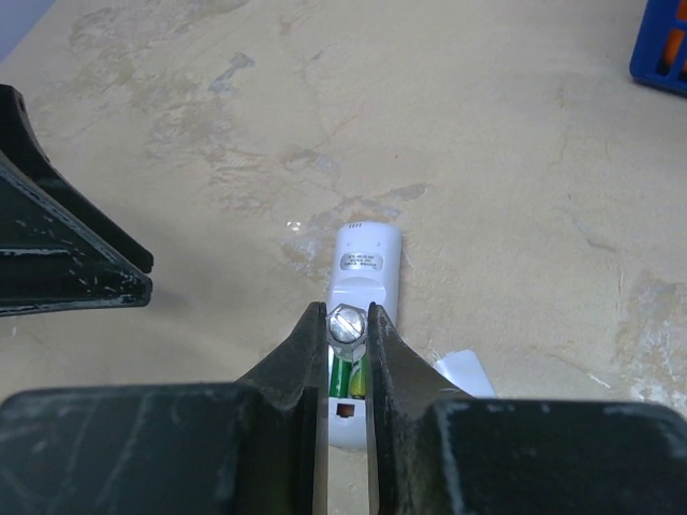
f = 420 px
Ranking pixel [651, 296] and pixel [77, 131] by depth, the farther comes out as pixel [77, 131].
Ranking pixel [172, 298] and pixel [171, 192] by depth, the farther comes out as pixel [171, 192].
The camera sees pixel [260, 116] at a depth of 38.3 cm.
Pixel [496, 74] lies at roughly 34.5 cm from the camera.
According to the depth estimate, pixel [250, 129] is 37.8 cm from the camera.
